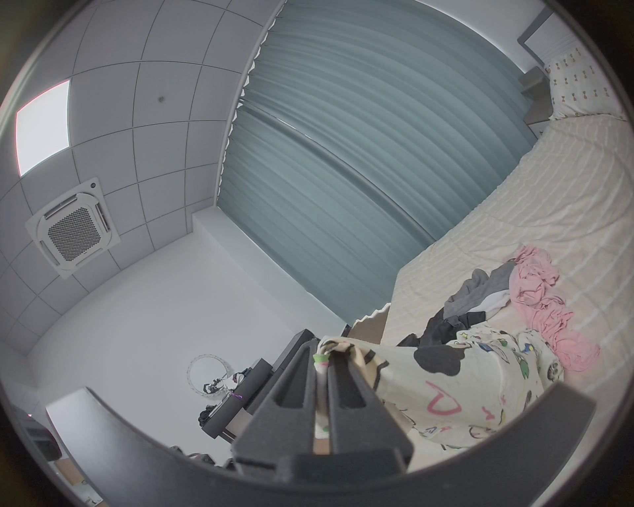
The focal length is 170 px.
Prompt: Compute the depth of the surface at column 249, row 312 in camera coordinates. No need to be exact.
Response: Somewhere near 2.2 m.

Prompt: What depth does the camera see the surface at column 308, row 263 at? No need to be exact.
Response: Roughly 2.2 m.

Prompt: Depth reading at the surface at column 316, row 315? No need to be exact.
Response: 2.3 m from the camera.

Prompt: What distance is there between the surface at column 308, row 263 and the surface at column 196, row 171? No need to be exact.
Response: Looks like 1.9 m.

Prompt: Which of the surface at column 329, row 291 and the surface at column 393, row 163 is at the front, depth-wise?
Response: That's the surface at column 393, row 163.

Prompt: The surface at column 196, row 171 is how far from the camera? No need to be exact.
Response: The camera is 1.8 m from the surface at column 196, row 171.

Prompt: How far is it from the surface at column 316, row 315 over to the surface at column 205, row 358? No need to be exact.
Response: Looks like 1.5 m.

